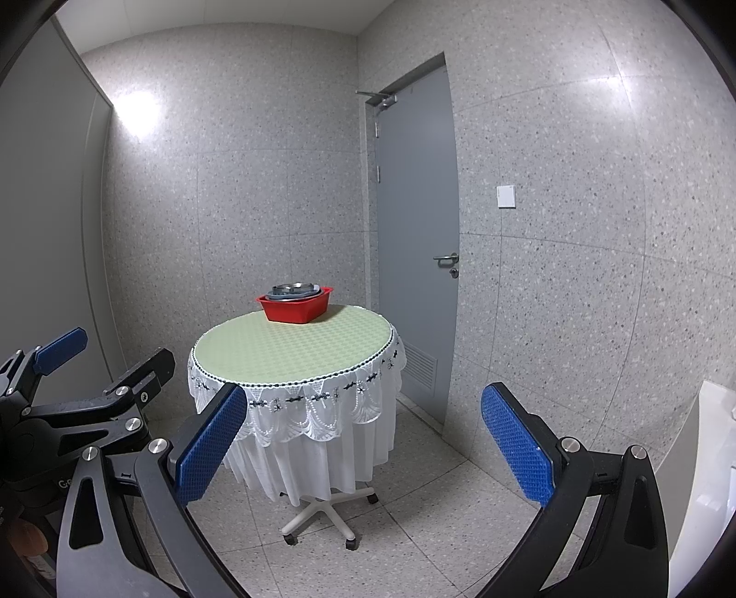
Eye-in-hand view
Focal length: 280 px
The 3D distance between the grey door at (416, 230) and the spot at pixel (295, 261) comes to eighty-two centimetres.
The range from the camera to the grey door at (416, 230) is one hundred fifty-nine centimetres.
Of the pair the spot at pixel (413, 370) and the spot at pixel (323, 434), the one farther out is the spot at pixel (413, 370).
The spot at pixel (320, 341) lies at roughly seventy-four centimetres from the camera.
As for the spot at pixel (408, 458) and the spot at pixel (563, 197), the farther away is the spot at pixel (408, 458).
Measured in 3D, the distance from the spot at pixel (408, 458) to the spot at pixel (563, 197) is one hundred forty-five centimetres.
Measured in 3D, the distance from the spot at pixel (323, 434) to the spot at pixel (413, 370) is one hundred thirty-five centimetres.
